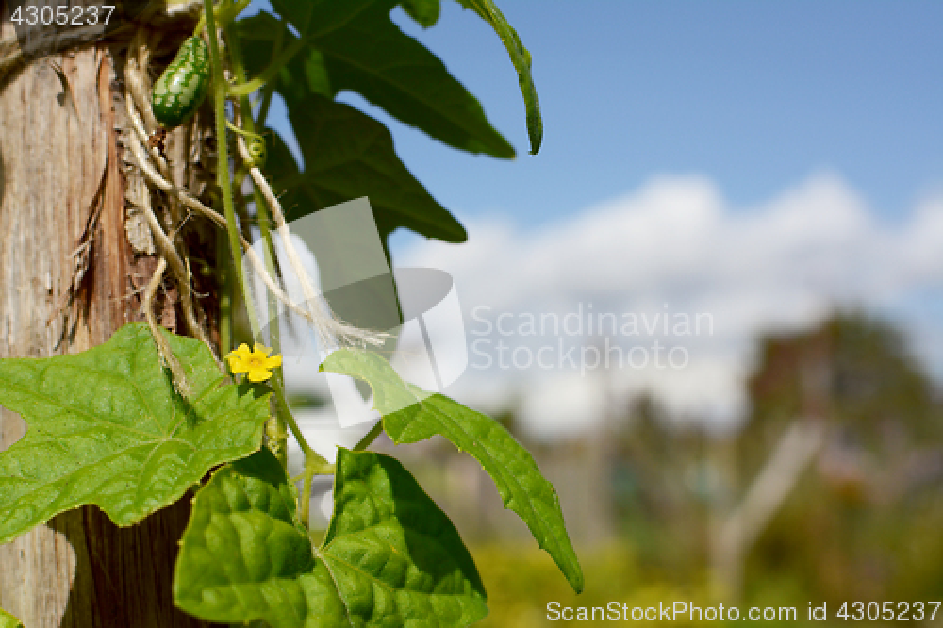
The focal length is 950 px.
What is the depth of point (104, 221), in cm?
21.3
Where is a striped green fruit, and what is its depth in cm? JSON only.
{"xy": [181, 83], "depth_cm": 19.5}
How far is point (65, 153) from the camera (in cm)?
21.5
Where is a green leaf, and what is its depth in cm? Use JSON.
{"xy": [332, 578], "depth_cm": 17.6}
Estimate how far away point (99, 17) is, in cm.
21.2
